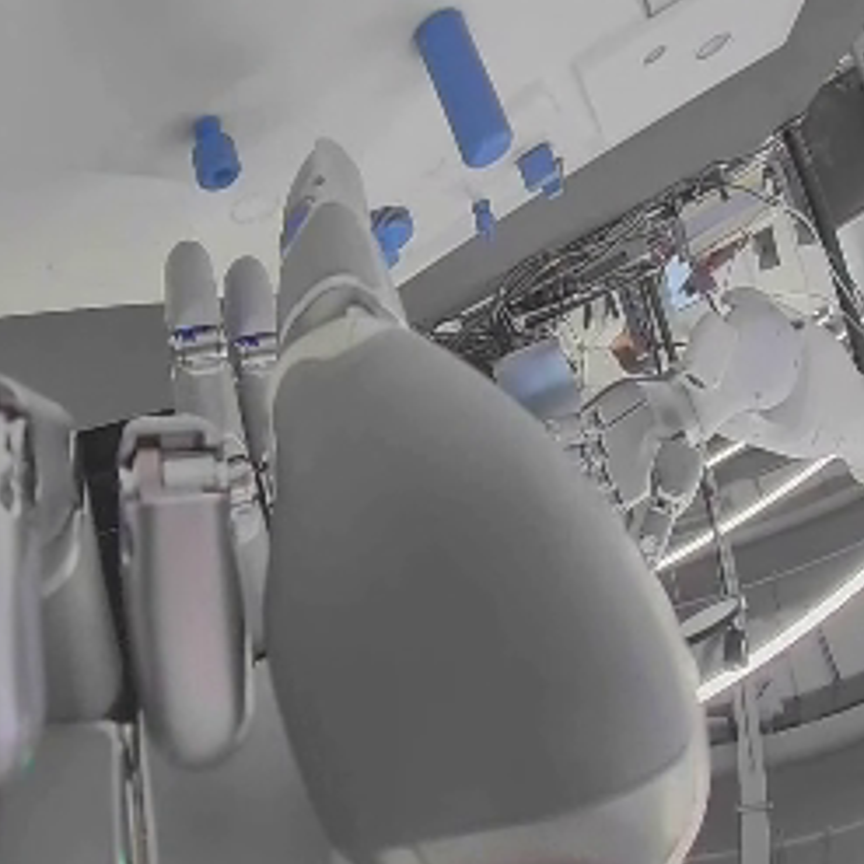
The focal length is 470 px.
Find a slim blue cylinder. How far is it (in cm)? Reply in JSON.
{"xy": [477, 120], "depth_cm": 12.8}
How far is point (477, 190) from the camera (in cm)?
30.8
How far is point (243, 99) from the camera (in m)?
0.14
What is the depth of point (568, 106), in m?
0.23
